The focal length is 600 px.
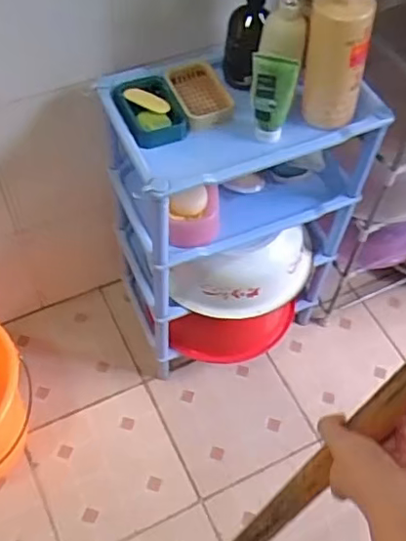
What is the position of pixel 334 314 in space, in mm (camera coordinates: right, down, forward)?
(324, 110, 1477)

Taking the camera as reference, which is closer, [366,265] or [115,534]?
[115,534]

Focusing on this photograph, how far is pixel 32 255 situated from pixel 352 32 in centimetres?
79.9

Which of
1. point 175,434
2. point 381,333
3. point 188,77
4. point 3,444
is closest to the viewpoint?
point 188,77

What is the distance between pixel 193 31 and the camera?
44.54 inches

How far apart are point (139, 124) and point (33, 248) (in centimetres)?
48.5

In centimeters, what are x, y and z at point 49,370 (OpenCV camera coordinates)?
(-35.7, 23.2, 137.2)

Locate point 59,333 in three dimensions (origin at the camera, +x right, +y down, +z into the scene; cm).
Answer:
(-35.5, 15.5, 145.9)

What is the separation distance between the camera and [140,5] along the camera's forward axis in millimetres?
1037

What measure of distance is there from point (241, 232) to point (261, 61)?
311 millimetres

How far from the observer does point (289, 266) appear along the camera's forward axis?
3.871 feet

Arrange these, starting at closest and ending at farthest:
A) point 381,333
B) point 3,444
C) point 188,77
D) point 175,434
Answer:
point 188,77 < point 3,444 < point 175,434 < point 381,333

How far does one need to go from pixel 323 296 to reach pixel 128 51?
2.361 ft

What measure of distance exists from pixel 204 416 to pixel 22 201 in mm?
616

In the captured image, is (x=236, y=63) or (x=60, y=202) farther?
(x=60, y=202)

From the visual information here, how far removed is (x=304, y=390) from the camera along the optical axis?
1.397m

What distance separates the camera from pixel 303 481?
55.3cm

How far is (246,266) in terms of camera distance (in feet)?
3.652

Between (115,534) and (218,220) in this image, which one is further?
(115,534)

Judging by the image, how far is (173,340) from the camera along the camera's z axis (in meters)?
1.289

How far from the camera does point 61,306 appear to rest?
4.723 ft

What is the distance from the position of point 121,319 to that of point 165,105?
0.697m

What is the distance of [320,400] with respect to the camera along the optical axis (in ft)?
4.543
